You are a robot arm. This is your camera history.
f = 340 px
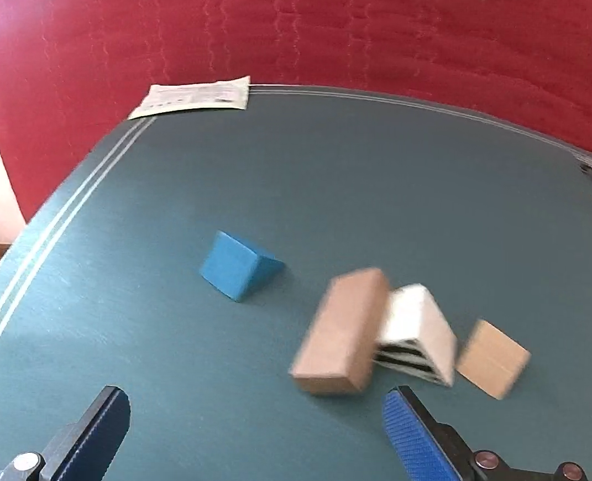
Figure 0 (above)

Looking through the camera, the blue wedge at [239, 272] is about 17 cm away.
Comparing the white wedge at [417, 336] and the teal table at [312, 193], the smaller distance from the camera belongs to the white wedge.
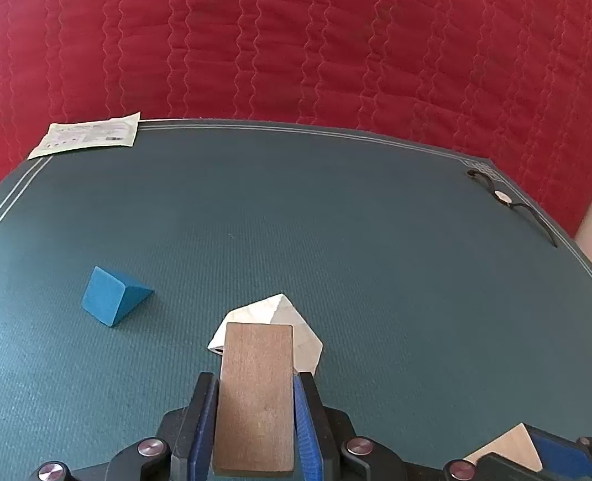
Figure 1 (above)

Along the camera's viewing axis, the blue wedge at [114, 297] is 17 cm out.
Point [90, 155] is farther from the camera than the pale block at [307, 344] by 17 cm.
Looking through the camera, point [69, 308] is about 17 cm away.
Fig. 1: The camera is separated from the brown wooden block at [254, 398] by 11 cm.
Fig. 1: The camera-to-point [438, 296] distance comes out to 24 cm.
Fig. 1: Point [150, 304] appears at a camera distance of 19 cm.
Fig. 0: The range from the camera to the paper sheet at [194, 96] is 40 cm.
